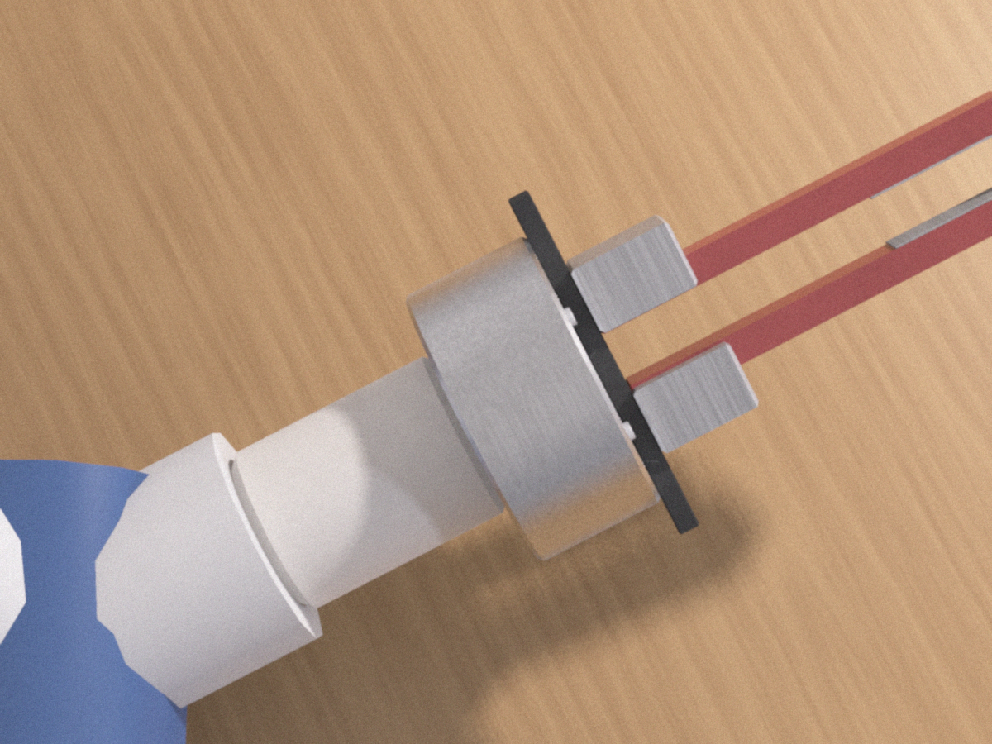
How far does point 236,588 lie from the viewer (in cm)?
68.8

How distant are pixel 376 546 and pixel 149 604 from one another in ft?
0.200

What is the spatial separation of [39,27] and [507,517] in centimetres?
21.5

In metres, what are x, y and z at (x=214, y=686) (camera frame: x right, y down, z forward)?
(-0.075, 0.083, 0.708)

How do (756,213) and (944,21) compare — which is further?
(944,21)

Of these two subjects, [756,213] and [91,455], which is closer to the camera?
[756,213]

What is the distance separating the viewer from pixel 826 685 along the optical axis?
783 millimetres

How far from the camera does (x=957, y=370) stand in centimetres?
80.8

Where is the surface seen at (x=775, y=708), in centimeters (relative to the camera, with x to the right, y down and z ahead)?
(8.2, 9.8, 78.1)

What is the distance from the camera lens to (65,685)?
26.78 inches

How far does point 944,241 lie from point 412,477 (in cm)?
15.3

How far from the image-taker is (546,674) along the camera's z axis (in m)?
0.784

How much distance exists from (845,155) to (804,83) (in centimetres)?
2.7

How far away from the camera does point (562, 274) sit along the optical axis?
2.305ft

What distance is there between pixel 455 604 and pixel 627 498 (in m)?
0.113

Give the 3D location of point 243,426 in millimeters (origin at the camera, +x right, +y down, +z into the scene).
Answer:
(-76, 17, 805)

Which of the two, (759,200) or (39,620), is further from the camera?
(759,200)

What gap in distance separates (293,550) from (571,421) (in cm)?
8.2

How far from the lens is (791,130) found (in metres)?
0.829

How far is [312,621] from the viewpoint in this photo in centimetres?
71.9

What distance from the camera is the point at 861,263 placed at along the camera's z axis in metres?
0.710
